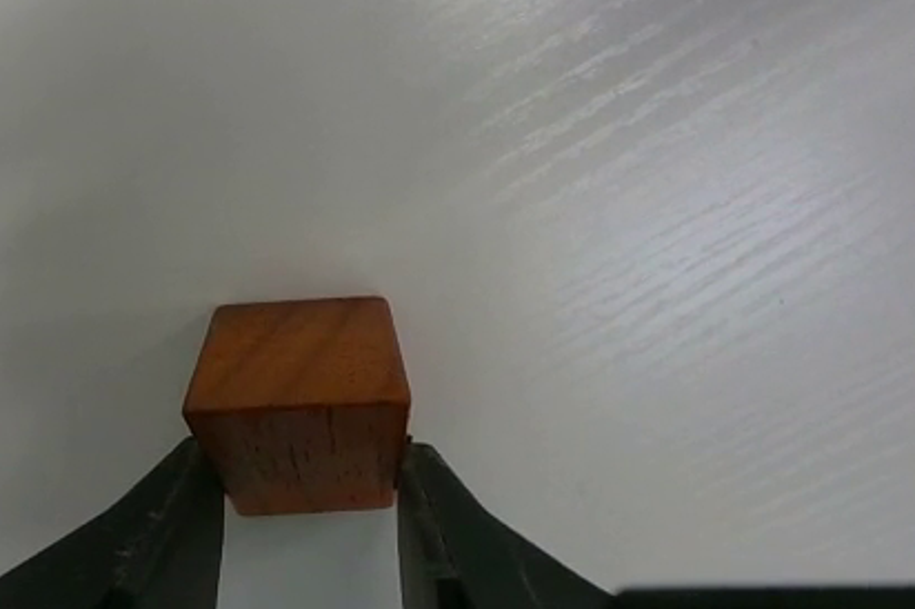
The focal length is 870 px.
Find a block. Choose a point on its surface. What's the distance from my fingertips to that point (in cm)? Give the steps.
Where the fingertips would meet: at (308, 456), depth ≈ 14.9 cm
Block: at (298, 396), depth ≈ 12.2 cm
Ahead = object depth - fingertip depth = 12.2 - 14.9 = -2.7 cm
Right of the fingertips ≈ 0.0 cm
Down from the fingertips ≈ -1.2 cm
Total distance = √(ahead² + right² + down²) = √((-2.7)² + 0.0² + (-1.2)²) = 3.0 cm
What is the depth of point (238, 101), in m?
0.14
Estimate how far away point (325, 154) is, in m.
0.14
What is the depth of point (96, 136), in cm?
13.7
